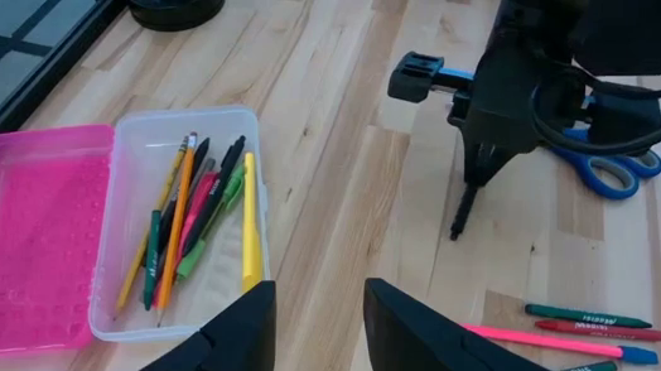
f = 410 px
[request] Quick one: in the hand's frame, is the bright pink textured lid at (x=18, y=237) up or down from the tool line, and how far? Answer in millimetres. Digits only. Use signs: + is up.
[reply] -77
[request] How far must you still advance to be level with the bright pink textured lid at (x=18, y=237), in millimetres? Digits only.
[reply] 242
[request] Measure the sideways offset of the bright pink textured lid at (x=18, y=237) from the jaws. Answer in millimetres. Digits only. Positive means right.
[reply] -251
